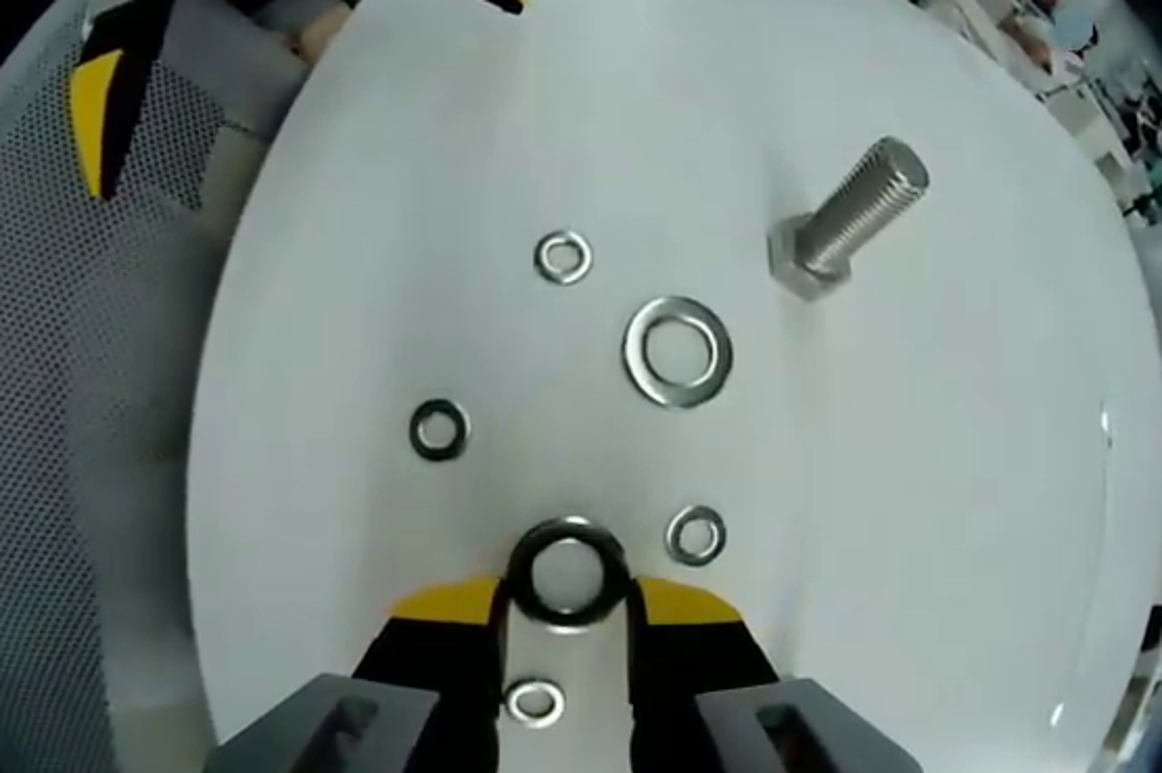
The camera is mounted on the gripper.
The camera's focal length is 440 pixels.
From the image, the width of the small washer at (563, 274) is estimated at 1.9 centimetres.
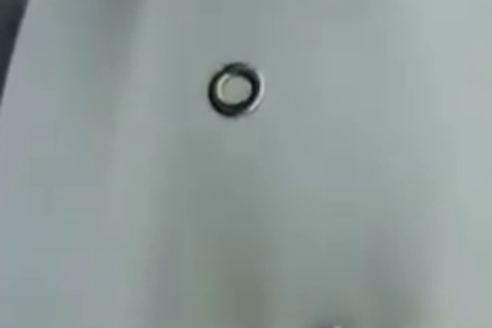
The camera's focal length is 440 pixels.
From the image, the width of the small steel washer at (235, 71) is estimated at 1.9 centimetres.
